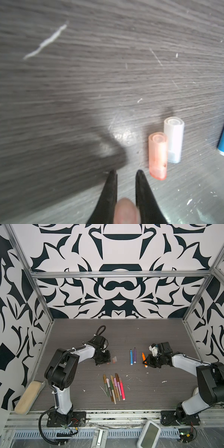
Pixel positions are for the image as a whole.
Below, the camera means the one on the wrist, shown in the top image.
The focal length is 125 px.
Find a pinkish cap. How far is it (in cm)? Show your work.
Position in the image: (126, 211)
Endpoints: (114, 210), (139, 210)
Span in pixels = 139 - 114 = 25 px
Real span ≈ 1.2 cm
Depth = focal length · real span / span in pixels = 125 · 1.2 / 25 = 6.0 cm
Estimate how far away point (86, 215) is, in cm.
9.8
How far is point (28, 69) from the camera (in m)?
0.057
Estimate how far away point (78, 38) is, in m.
0.062
